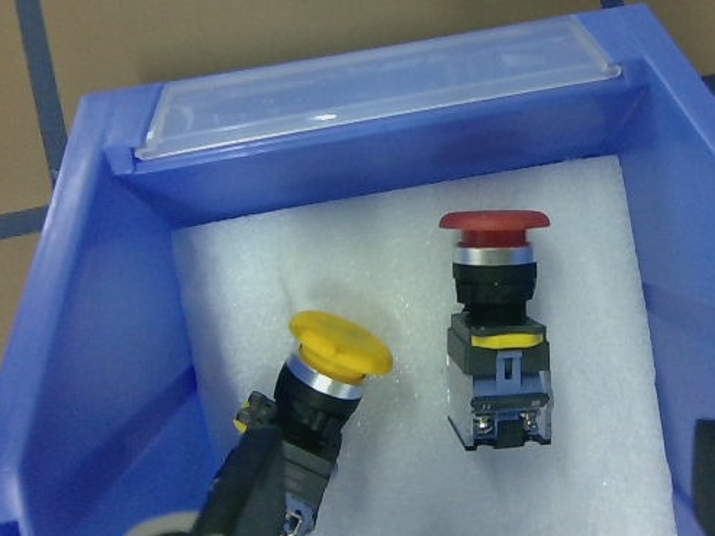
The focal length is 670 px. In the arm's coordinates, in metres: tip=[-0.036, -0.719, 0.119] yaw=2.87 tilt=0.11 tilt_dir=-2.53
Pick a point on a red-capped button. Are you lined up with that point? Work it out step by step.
Red-capped button: at (486, 229)
Going straight down, the gripper lands at: (454, 367)
Gap right in the image ≈ 0.011 m
Gap up in the image ≈ 0.046 m
Image right, in the arm's axes = (cos(yaw), sin(yaw)) = (cos(2.87), sin(2.87)) = (-0.963, 0.268)
Image up, in the arm's axes = (-sin(yaw), cos(yaw)) = (-0.268, -0.963)
Move = gap right × image right + gap up × image up = 0.011 × (-0.963, 0.268) + 0.046 × (-0.268, -0.963) = (-0.023, -0.041) m
New position = tip + move = (-0.036, -0.719) + (-0.023, -0.041) = (-0.059, -0.760) m
Distance to move = √((-0.023)² + (-0.041)²) = 0.047 m
Lined up (within 0.02 m)? 0.047 ≥ 0.02, so no
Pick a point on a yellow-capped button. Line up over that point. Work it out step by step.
Yellow-capped button: at (341, 349)
Going straight down, the gripper lands at: (454, 367)
Gap right in the image ≈ -0.037 m
Gap up in the image ≈ 0.008 m
Image right, in the arm's axes = (cos(yaw), sin(yaw)) = (cos(2.87), sin(2.87)) = (-0.963, 0.268)
Image up, in the arm's axes = (-sin(yaw), cos(yaw)) = (-0.268, -0.963)
Move = gap right × image right + gap up × image up = -0.037 × (-0.963, 0.268) + 0.008 × (-0.268, -0.963) = (0.033, -0.018) m
New position = tip + move = (-0.036, -0.719) + (0.033, -0.018) = (-0.003, -0.737) m
Distance to move = √(0.033² + (-0.018)²) = 0.038 m
Already lined up (within 0.02 m)? 0.038 ≥ 0.02, so no
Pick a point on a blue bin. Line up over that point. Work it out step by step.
Blue bin: at (93, 446)
Going straight down, the gripper lands at: (454, 367)
Gap right in the image ≈ -0.098 m
Gap up in the image ≈ -0.006 m
Image right, in the arm's axes = (cos(yaw), sin(yaw)) = (cos(2.87), sin(2.87)) = (-0.963, 0.268)
Image up, in the arm's axes = (-sin(yaw), cos(yaw)) = (-0.268, -0.963)
Move = gap right × image right + gap up × image up = -0.098 × (-0.963, 0.268) + (-0.006) × (-0.268, -0.963) = (0.096, -0.020) m
New position = tip + move = (-0.036, -0.719) + (0.096, -0.020) = (0.060, -0.739) m
Distance to move = √(0.096² + (-0.020)²) = 0.098 m
Already lined up (within 0.02 m)? 0.098 ≥ 0.02, so no
